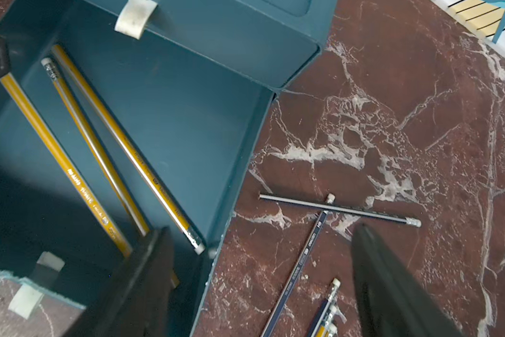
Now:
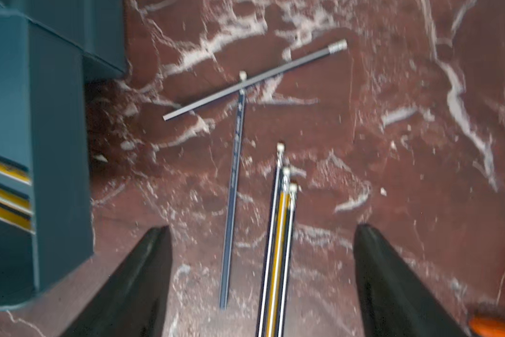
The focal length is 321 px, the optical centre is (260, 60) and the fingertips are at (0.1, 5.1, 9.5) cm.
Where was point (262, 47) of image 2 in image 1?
[353, 182]
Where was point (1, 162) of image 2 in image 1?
[149, 169]
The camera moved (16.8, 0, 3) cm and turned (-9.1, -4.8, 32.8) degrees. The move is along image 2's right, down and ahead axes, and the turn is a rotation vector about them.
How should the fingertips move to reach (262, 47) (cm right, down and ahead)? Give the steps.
Match in image 1: (353, 182)
Lens distortion: small
With the camera's turn undone = (353, 182) rotated by (9.1, 4.8, -32.8) degrees = (416, 56)
Disparity in x = 416 - 262 = 154 px
Pixels from centre = 416 - 260 = 156 px
Depth = (focal length × move right - pixels from centre × move ahead) / disparity = (321 × 16.8 - 156 × 3) / 154 = (5392.8 - 468) / 154 = 4924.8 / 154 = 32.0 cm
Right of the camera = (x - centre x) × depth / focal length = (262 - 260) × 32.0 / 321 = 0.2 cm
Down from the camera = (y - centre y) × depth / focal length = (47 - 60) × 32.0 / 321 = -1.3 cm
From the fingertips = (right, down, depth) - fingertips = (0.2, -1.3, 32.0) - (0.1, 5.1, 9.5) = (0.1, -6.4, 22.5) cm
Is that point where the fingertips would close? no
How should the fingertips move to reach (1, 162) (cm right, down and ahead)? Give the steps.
Match in image 1: (149, 169)
Lens distortion: small
With the camera's turn undone = (149, 169) rotated by (9.1, 4.8, -32.8) degrees = (239, 148)
Disparity in x = 239 - 1 = 238 px
Pixels from centre = 239 - 260 = -21 px
Depth = (focal length × move right - pixels from centre × move ahead) / disparity = (321 × 16.8 - (-21) × 3) / 238 = (5392.8 - (-63)) / 238 = 5455.8 / 238 = 22.9 cm
Right of the camera ≈ -18.5 cm
Down from the camera ≈ 6.8 cm
From the fingertips = (right, down, depth) - fingertips = (-18.5, 6.8, 22.9) - (0.1, 5.1, 9.5) = (-18.6, 1.7, 13.4) cm
Is that point where the fingertips would close? no
